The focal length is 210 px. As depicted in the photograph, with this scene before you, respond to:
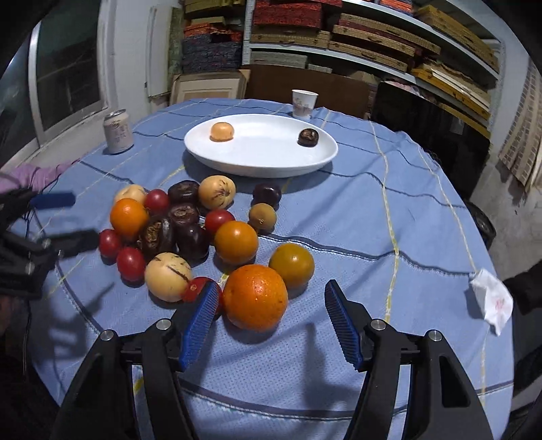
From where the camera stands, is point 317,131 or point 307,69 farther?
point 307,69

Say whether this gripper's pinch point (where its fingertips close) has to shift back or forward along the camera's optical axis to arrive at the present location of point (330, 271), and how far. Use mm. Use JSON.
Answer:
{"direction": "forward", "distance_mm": 58}

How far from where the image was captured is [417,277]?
182 millimetres

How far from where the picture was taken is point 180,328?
71mm

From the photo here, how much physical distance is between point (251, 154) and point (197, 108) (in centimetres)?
42.9

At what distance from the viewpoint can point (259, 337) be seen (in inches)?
5.46

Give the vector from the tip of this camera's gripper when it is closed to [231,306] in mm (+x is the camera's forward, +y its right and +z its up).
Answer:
(-2, -28, -12)

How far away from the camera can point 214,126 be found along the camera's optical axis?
13.47 inches

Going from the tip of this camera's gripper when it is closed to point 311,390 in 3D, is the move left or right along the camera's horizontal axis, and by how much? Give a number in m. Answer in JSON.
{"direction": "right", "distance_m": 0.025}

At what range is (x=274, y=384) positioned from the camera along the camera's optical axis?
11.3cm

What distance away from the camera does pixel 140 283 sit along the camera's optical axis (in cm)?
15.7

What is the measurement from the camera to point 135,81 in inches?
37.74

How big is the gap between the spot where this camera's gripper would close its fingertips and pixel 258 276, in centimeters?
1.3

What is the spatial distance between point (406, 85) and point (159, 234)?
1.594m

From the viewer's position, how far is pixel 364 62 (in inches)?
36.01

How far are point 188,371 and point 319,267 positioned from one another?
0.144m

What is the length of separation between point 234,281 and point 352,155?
370 mm

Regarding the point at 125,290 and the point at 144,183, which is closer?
the point at 125,290

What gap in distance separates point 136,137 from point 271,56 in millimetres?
1243

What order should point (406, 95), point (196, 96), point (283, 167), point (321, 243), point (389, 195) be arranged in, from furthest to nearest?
point (196, 96)
point (406, 95)
point (389, 195)
point (283, 167)
point (321, 243)

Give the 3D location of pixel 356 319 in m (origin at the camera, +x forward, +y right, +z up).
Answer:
(0.078, 0.036, -0.038)

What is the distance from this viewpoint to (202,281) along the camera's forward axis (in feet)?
0.459

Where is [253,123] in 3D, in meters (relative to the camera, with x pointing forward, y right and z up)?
(0.405, -0.041, 0.231)

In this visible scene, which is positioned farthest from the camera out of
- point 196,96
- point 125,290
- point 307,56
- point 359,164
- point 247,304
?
point 196,96

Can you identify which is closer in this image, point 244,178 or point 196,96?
point 244,178

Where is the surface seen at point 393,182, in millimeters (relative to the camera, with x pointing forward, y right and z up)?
(325, 219, 87)

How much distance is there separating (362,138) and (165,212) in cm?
51.0
